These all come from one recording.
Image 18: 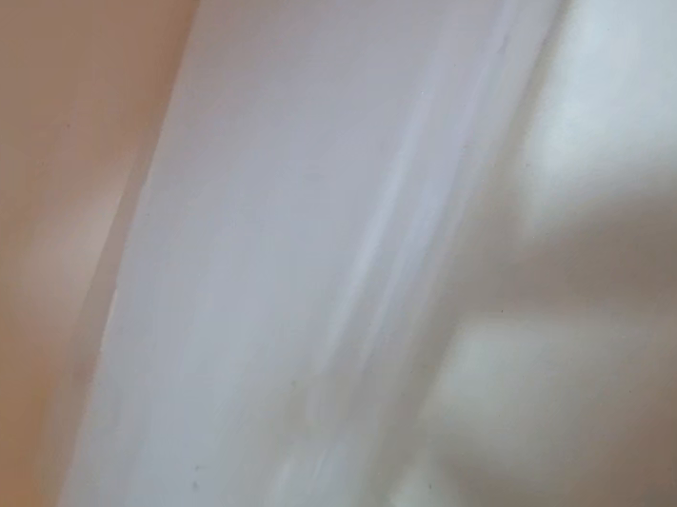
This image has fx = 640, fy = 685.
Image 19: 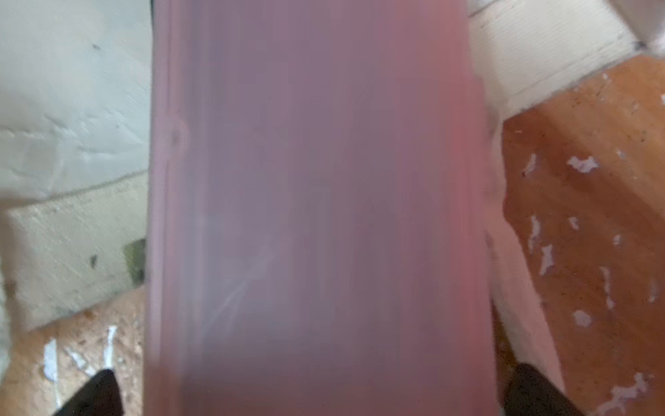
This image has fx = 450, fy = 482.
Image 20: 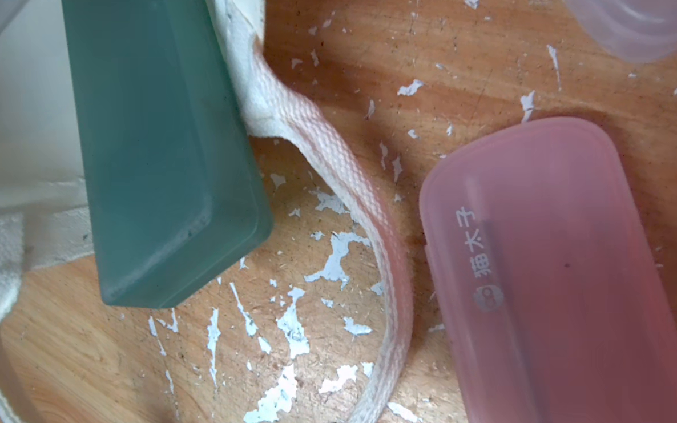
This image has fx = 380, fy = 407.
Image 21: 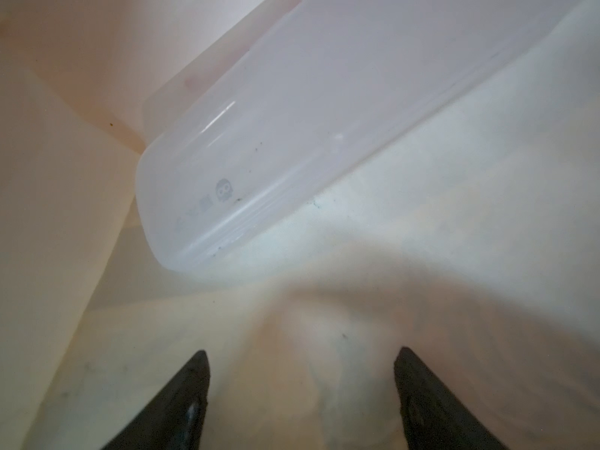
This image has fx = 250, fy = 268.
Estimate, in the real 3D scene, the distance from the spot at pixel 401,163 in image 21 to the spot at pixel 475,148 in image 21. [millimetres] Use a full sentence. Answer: Measured in 3D, the distance from the spot at pixel 401,163 in image 21 to the spot at pixel 475,148 in image 21 is 31 mm.
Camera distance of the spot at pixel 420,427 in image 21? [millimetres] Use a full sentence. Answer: The spot at pixel 420,427 in image 21 is at a depth of 83 mm.
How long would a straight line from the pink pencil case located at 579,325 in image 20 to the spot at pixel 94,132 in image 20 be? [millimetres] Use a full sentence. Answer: The 3D distance between the pink pencil case located at 579,325 in image 20 and the spot at pixel 94,132 in image 20 comes to 211 mm.
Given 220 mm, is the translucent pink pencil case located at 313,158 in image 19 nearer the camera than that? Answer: Yes.
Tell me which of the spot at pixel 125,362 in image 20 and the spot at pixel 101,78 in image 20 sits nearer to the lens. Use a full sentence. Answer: Comparing the spot at pixel 125,362 in image 20 and the spot at pixel 101,78 in image 20, the smaller distance from the camera belongs to the spot at pixel 101,78 in image 20.
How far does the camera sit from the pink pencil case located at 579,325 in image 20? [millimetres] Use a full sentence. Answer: The pink pencil case located at 579,325 in image 20 sits 136 mm from the camera.
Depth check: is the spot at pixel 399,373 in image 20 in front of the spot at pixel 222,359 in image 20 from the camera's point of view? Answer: Yes.
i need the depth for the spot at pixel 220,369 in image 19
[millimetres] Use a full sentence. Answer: In camera coordinates, the spot at pixel 220,369 in image 19 has a depth of 90 mm.
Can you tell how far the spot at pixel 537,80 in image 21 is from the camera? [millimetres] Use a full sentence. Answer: The z-distance from the camera to the spot at pixel 537,80 in image 21 is 106 mm.
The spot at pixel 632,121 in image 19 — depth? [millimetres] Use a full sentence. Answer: Looking through the camera, the spot at pixel 632,121 in image 19 is about 172 mm away.
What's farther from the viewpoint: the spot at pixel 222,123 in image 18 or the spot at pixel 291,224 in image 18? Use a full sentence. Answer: When the spot at pixel 222,123 in image 18 and the spot at pixel 291,224 in image 18 are compared by camera distance, the farther is the spot at pixel 222,123 in image 18.
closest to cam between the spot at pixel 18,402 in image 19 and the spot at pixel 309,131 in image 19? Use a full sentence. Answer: Between the spot at pixel 18,402 in image 19 and the spot at pixel 309,131 in image 19, the one more in the foreground is the spot at pixel 309,131 in image 19.
